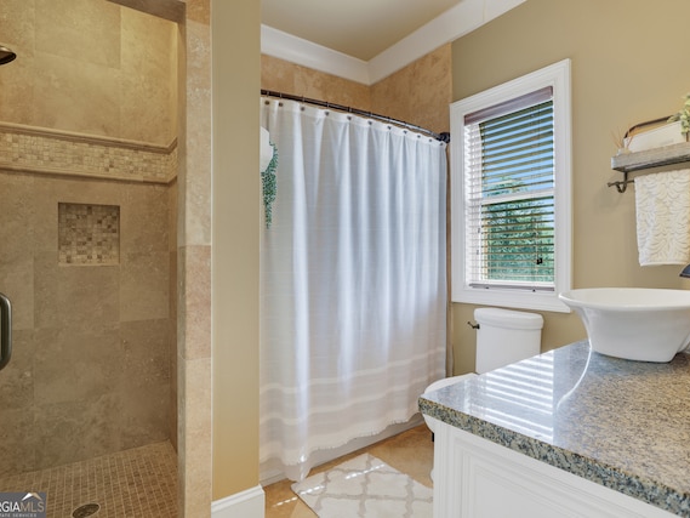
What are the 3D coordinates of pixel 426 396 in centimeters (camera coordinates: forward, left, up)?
(77, -17, -28)

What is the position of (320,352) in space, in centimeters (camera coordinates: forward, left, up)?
(208, 13, -52)

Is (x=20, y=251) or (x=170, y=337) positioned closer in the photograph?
(x=20, y=251)

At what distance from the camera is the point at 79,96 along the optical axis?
2177 mm

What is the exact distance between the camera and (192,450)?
4.76ft

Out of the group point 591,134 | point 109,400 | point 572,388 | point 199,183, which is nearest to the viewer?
point 572,388

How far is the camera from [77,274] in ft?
7.17

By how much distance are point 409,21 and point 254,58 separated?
1.60 meters

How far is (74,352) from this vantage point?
85.3 inches

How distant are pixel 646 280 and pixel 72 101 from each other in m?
3.14

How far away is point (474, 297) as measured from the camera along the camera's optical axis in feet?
8.10

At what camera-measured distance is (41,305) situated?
209cm

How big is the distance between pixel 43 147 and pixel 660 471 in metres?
2.72

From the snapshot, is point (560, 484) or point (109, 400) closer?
point (560, 484)

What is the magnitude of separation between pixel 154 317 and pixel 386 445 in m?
1.66

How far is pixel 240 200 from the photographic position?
5.18ft

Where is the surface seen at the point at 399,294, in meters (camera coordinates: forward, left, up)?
(2.39, -0.35, -0.23)

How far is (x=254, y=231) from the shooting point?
5.29 ft

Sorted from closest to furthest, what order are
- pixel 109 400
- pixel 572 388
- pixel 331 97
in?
1. pixel 572 388
2. pixel 109 400
3. pixel 331 97

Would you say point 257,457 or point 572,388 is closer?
point 572,388

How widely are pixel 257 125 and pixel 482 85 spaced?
62.4 inches

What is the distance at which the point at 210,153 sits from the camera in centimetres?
150

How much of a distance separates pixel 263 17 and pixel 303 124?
1198 mm
